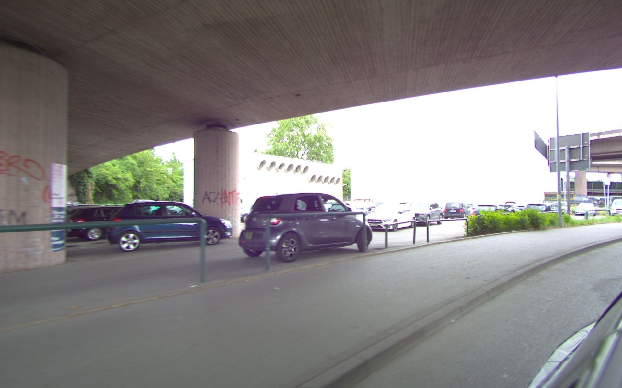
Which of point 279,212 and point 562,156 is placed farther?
point 562,156

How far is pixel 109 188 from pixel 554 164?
48381mm

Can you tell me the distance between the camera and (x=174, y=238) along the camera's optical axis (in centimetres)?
1025

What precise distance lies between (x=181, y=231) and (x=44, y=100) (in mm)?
4915

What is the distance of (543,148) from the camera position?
57.3 meters

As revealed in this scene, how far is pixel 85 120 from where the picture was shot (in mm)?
13085

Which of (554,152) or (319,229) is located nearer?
(319,229)

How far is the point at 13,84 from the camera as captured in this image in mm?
6828

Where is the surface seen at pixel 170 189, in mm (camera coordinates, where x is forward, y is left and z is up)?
(58028, 24505, 37)

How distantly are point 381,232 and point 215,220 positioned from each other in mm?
8588

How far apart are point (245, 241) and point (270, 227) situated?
102cm

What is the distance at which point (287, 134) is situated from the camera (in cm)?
5728

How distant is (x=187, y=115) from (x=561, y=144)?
20481 mm

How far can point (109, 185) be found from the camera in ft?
153

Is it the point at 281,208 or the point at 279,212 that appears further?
the point at 281,208

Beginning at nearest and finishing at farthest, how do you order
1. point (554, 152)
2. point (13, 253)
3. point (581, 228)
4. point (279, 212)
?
point (279, 212)
point (13, 253)
point (581, 228)
point (554, 152)

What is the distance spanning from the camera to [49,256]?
732cm

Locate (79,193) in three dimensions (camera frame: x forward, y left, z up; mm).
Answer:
(38435, 27136, -380)

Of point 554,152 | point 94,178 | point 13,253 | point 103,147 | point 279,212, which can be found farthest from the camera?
point 94,178

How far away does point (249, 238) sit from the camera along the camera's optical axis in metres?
7.43

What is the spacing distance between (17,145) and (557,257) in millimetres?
12144

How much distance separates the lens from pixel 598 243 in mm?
9658

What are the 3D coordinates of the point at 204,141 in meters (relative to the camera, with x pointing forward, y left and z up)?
(13.11, 4.17, 1.92)
